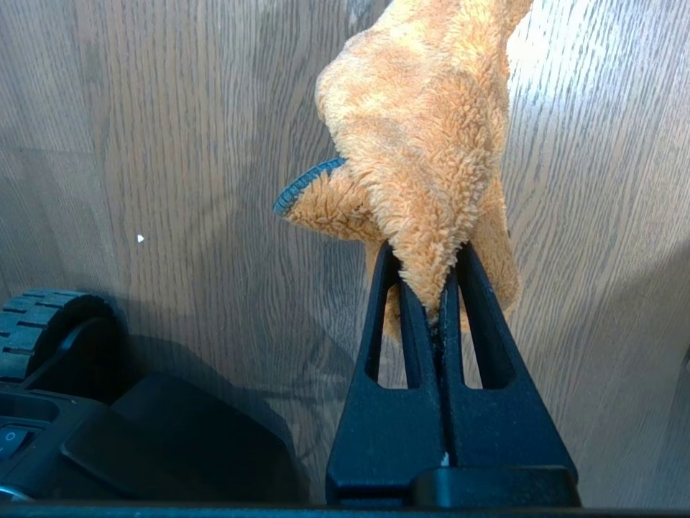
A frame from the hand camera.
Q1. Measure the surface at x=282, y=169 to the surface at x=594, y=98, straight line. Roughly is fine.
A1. 11in

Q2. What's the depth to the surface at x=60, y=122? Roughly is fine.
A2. 18in

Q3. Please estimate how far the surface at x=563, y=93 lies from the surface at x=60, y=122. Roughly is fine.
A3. 18in

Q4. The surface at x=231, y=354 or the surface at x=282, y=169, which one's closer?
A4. The surface at x=282, y=169

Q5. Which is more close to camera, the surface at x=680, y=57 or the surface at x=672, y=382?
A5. The surface at x=680, y=57

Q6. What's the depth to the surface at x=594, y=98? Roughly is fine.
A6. 15in

